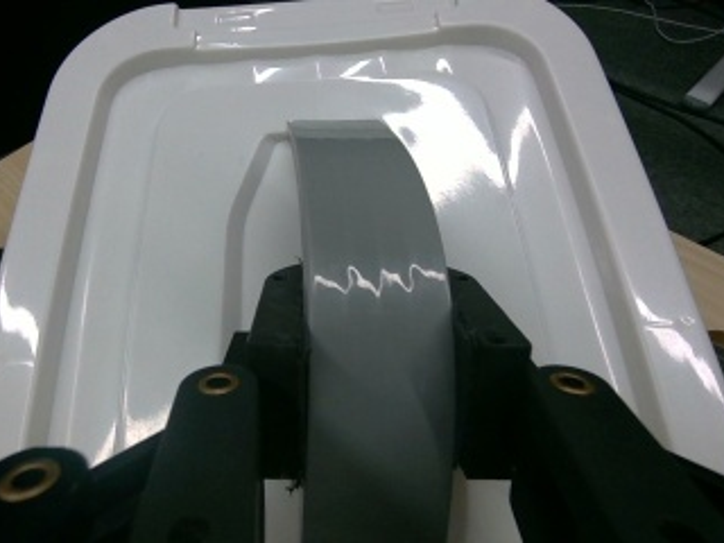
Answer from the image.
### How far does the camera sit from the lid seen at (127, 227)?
13.3 cm

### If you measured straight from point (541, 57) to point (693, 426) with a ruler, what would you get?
10.5 cm

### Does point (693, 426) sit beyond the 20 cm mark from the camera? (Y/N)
N

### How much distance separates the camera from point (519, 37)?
15.4 cm

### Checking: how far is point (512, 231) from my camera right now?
12.7 cm

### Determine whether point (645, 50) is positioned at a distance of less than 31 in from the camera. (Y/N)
N

